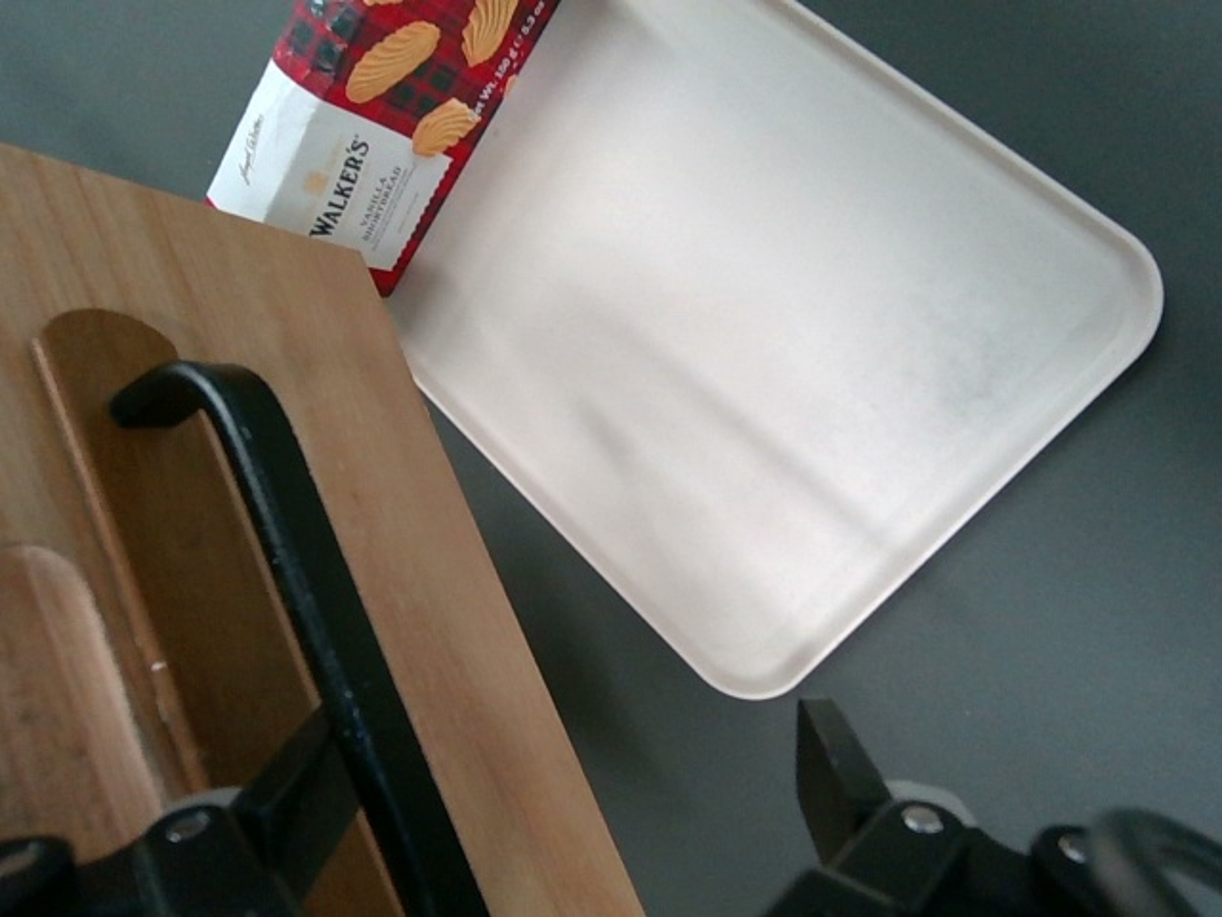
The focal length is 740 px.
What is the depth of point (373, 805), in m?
0.121
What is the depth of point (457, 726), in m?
0.186
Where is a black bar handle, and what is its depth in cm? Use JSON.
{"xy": [375, 736], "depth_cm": 12.3}
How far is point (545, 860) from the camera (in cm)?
18.7
